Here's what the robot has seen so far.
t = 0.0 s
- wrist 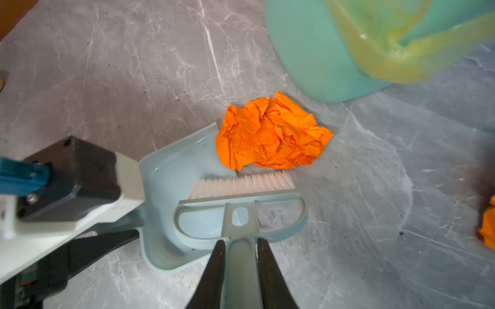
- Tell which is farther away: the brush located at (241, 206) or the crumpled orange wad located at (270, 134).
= crumpled orange wad
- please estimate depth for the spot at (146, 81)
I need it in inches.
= 10.6
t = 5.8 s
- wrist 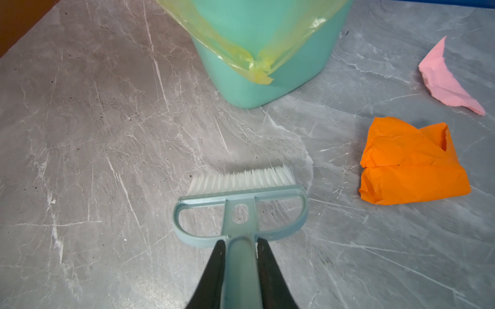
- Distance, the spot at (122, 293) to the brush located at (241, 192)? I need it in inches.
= 7.5
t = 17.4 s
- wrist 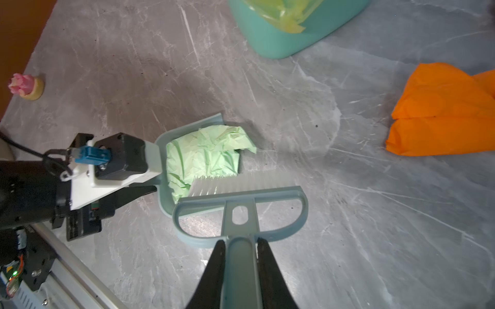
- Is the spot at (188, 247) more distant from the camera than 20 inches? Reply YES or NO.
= NO
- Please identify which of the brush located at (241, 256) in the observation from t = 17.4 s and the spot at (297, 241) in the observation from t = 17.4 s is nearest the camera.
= brush located at (241, 256) in the observation from t = 17.4 s
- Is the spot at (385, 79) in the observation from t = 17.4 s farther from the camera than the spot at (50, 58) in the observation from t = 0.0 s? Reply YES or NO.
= NO
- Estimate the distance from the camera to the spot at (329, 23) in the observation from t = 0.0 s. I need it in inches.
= 4.8
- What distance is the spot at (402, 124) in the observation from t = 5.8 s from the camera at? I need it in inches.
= 7.9
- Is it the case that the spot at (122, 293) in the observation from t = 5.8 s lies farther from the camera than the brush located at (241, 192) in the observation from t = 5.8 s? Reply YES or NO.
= YES
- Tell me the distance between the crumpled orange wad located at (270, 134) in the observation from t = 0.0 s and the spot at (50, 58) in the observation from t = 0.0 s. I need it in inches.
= 16.7
